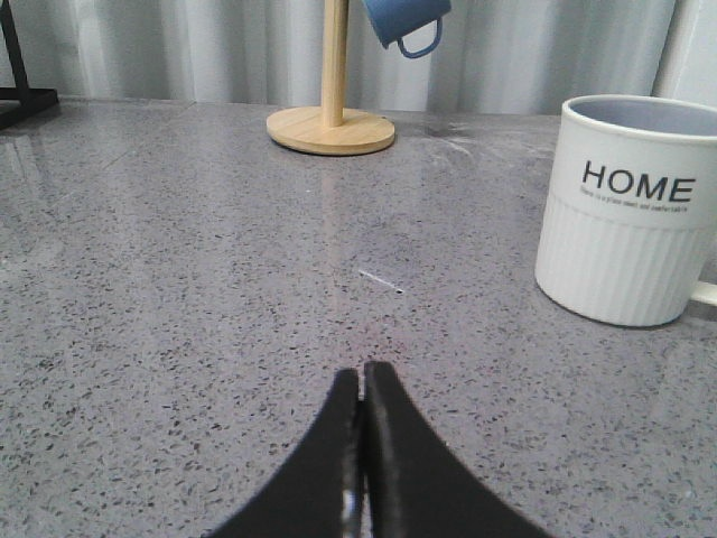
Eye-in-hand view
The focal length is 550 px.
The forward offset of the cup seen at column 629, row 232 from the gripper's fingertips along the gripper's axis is 0.141 m.
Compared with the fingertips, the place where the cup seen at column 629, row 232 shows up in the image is higher.
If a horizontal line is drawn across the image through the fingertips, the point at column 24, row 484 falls below it.
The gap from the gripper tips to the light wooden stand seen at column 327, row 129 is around 0.441 m.
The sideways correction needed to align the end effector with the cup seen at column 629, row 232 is 0.119 m right.
